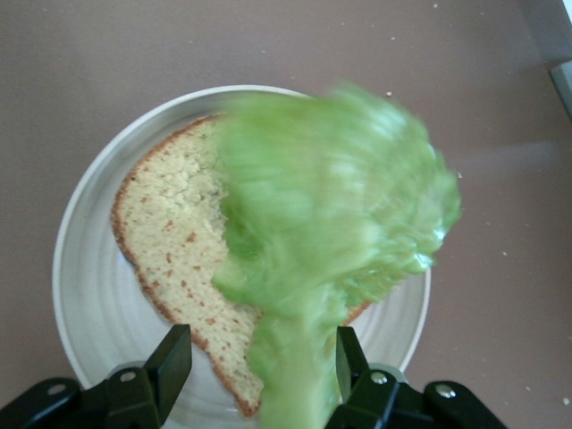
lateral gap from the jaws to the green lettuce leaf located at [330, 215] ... Right by 3.0cm.
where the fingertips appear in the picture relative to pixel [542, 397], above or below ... Above.
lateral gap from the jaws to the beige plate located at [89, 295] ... Left by 8.9cm.
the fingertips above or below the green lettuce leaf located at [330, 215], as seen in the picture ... Below.
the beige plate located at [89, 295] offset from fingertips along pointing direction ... 1.2cm.
